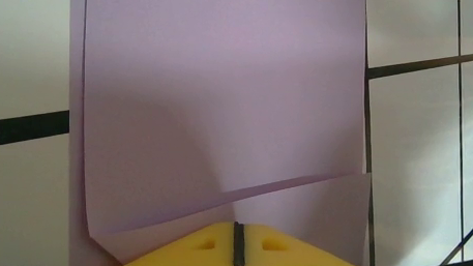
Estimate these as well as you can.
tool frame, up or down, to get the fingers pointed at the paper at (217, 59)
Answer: Up.
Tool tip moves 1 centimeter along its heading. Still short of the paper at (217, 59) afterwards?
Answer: Yes.
